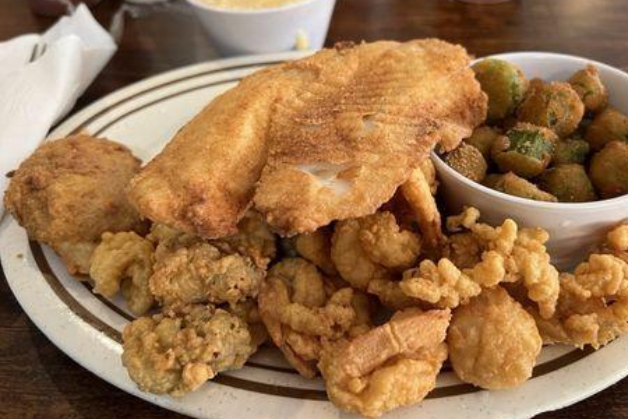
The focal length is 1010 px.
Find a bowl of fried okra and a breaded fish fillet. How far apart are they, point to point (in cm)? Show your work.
Bowl of fried okra: pixel (564, 148), depth ≈ 48.1 cm
Breaded fish fillet: pixel (314, 137), depth ≈ 44.7 cm
Offset across the image ≈ 11.8 cm
Depth offset = 48.1 - 44.7 = 3.4 cm
Straight-line distance = sqrt(offset across the image^2 + depth offset^2) = sqrt(11.8^2 + 3.4^2) = 12.3 cm
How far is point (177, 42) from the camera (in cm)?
68.7
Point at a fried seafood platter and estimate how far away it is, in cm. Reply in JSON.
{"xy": [330, 235], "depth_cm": 45.8}
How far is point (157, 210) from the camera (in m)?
0.434
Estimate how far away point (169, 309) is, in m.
0.434
